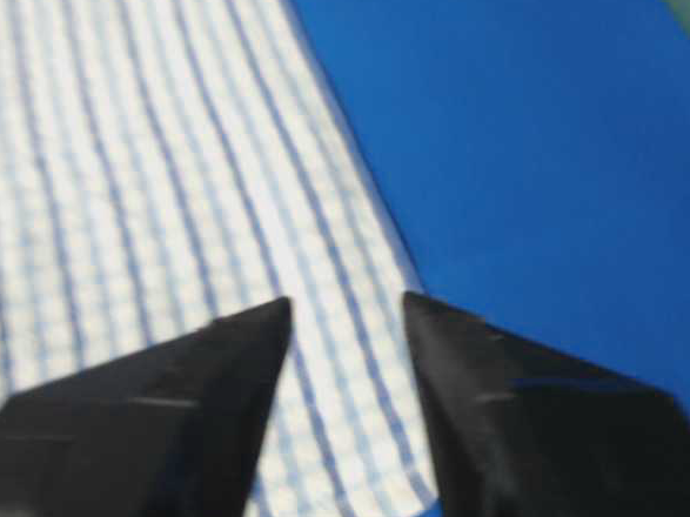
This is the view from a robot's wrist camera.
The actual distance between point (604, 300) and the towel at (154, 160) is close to 0.199 m.
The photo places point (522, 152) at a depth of 0.345 m.
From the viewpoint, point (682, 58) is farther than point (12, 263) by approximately 0.075 m.
